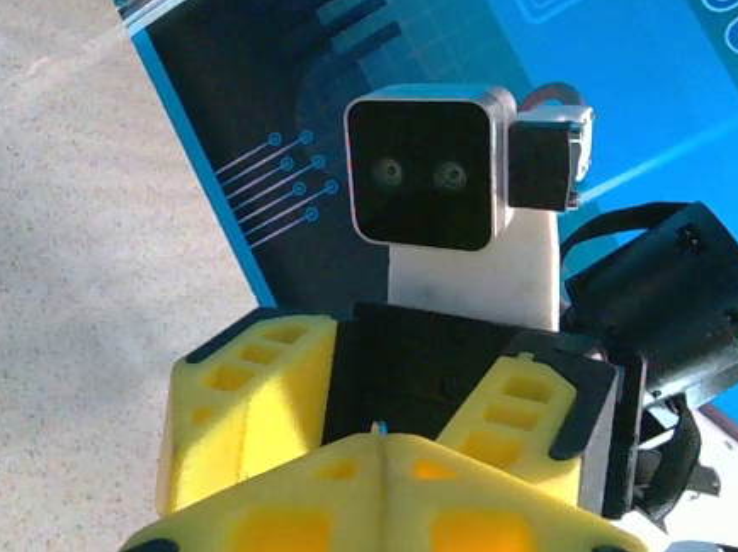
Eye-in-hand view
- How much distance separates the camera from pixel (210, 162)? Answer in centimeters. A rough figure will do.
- 89 cm
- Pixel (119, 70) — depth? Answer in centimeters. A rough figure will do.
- 76 cm
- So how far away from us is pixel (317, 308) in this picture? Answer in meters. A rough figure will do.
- 0.86 m
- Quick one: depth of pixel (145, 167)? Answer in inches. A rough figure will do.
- 28 in
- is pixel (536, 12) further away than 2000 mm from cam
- no
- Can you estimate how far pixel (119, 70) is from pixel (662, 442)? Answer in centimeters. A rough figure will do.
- 71 cm
